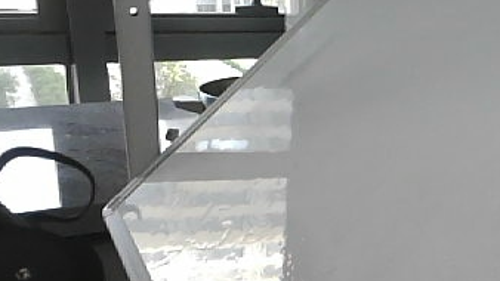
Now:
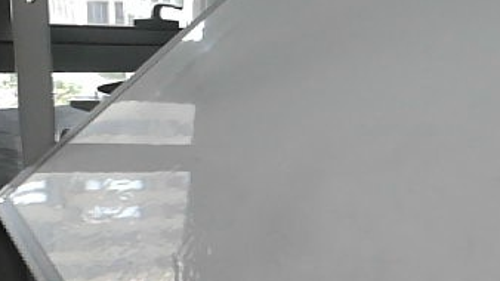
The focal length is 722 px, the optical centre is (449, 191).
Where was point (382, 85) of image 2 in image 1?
[489, 119]
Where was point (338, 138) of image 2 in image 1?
[441, 178]
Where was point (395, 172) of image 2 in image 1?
out of view
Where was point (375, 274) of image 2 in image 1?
out of view
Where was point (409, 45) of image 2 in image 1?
out of view
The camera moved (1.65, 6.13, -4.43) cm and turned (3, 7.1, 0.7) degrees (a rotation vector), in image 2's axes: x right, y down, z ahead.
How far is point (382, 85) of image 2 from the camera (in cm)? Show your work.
Same point in image 1: (489, 119)
Lens distortion: small
With the camera's turn undone = (489, 119) rotated by (-3, -7.1, -0.7) degrees = (399, 157)
Disparity in y = 157 - 85 = 72 px
Pixels from centre = 157 - 191 = -34 px
Depth = (focal length × move down - pixels from centre × move ahead) / disparity = (722 × 6.13 - (-34) × (-4.43)) / 72 = (4425.86 - 150.62) / 72 = 4275.24 / 72 = 59.4 cm
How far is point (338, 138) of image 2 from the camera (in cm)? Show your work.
Same point in image 1: (441, 178)
Lens distortion: small
With the camera's turn undone = (441, 178) rotated by (-3, -7.1, -0.7) degrees = (351, 217)
Disparity in y = 217 - 138 = 79 px
Pixels from centre = 217 - 191 = 26 px
Depth = (focal length × move down - pixels from centre × move ahead) / disparity = (722 × 6.13 - 26 × (-4.43)) / 79 = (4425.86 - (-115.18)) / 79 = 4541.04 / 79 = 57.5 cm
